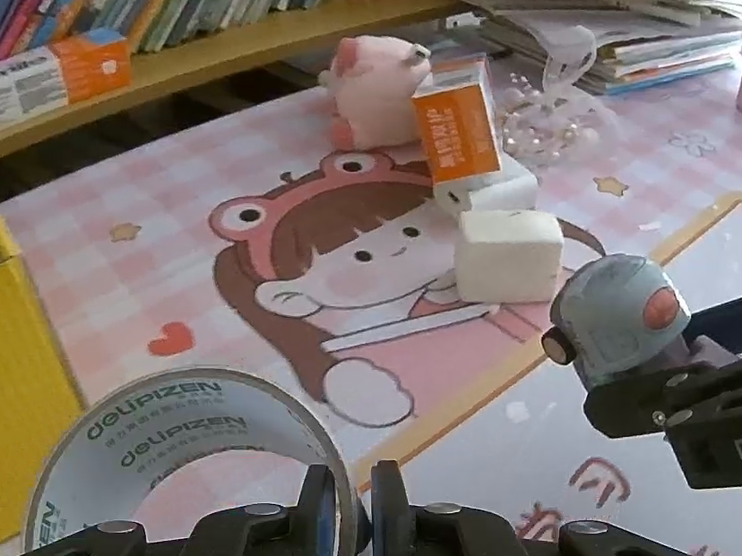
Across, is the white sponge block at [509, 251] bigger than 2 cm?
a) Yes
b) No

a)

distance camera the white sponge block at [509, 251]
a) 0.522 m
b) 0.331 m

b)

